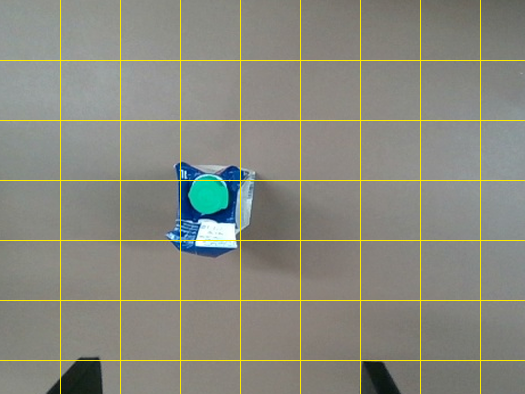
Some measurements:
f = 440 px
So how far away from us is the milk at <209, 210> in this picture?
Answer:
379 mm
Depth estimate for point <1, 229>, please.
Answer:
584 mm
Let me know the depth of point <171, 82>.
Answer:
567 mm
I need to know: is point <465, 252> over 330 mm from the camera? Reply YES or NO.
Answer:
YES
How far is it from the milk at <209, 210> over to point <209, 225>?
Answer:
15 mm
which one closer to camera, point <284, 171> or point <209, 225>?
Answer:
point <209, 225>
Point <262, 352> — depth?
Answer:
583 mm
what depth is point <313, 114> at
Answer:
564 mm
